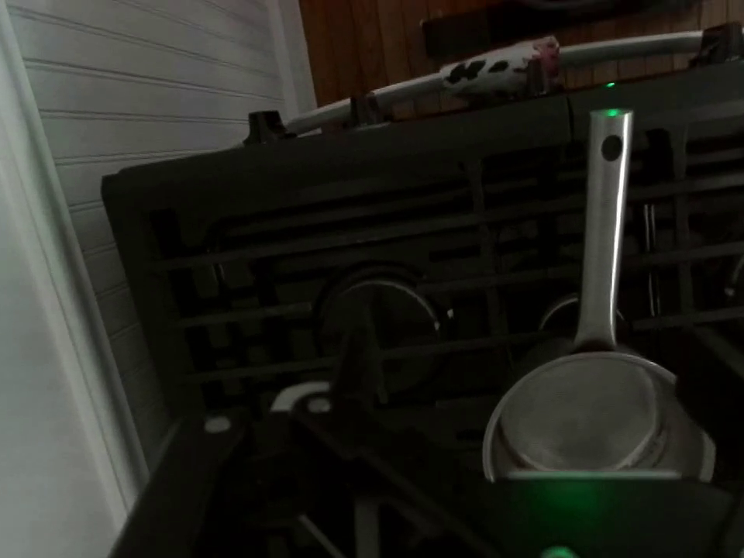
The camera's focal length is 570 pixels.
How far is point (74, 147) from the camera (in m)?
0.562
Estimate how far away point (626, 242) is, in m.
0.452
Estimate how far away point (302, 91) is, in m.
1.288
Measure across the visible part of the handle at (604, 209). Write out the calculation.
Real size ≈ 15.2 cm
Opposite edges: (595, 350), (612, 109)
Apparent size = sqrt((612 - 595)^2 + (350 - 109)^2) = 242 px
